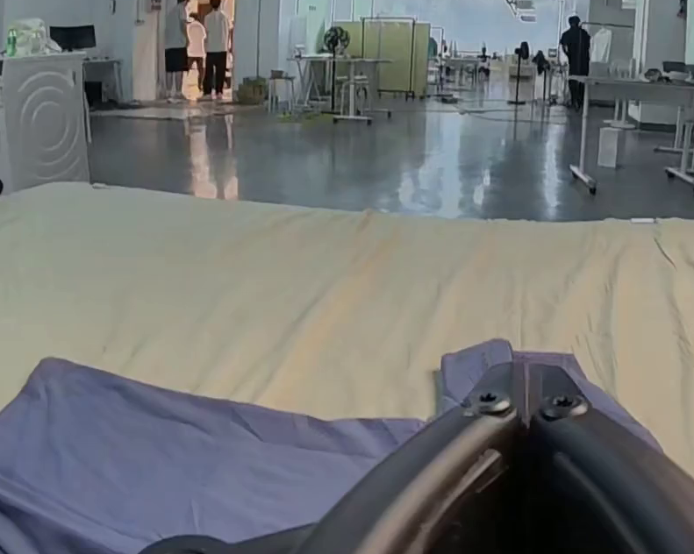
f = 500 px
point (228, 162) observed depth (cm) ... 401.9
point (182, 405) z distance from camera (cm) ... 51.1
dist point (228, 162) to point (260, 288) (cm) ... 348.6
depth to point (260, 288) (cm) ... 76.1
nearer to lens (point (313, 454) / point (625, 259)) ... point (313, 454)
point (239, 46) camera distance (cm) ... 684.9
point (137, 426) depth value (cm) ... 48.3
